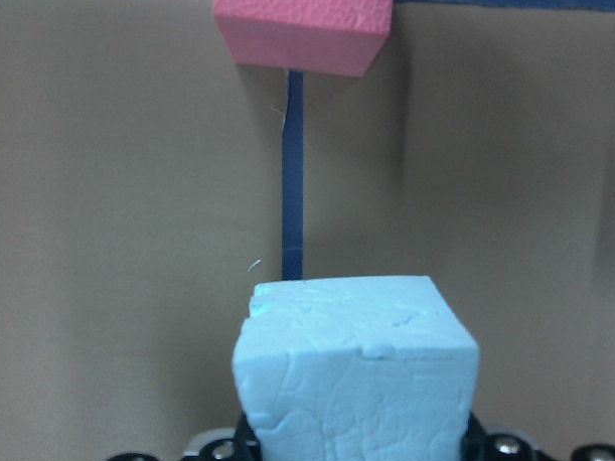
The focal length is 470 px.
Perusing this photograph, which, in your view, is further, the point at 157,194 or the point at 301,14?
the point at 157,194

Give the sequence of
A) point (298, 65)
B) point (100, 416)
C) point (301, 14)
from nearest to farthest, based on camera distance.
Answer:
point (301, 14), point (298, 65), point (100, 416)

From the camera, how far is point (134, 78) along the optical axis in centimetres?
21.4

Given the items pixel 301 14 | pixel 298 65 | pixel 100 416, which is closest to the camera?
pixel 301 14

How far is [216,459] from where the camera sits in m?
0.105

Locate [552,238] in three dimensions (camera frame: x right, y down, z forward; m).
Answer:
(0.121, 0.004, 0.229)

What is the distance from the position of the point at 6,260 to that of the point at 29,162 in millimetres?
47

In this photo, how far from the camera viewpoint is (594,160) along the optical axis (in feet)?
0.742

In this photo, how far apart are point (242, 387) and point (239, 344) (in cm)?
1.0

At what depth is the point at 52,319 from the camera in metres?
0.223

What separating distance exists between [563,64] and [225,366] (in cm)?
21.8

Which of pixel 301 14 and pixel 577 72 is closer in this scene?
pixel 301 14

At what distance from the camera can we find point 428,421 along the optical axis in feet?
0.381

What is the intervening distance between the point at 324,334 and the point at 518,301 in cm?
15.0

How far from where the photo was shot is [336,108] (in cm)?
21.9

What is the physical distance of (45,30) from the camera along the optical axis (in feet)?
0.689

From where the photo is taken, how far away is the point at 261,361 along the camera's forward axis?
114 mm

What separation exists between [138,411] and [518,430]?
19.2cm

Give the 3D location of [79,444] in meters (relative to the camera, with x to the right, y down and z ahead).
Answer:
(-0.112, 0.105, 0.229)

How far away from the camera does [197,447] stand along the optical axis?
0.110 metres

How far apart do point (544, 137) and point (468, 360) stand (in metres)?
0.155

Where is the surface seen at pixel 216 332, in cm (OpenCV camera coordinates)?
(-4.4, 5.0, 22.6)

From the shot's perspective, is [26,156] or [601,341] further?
[601,341]
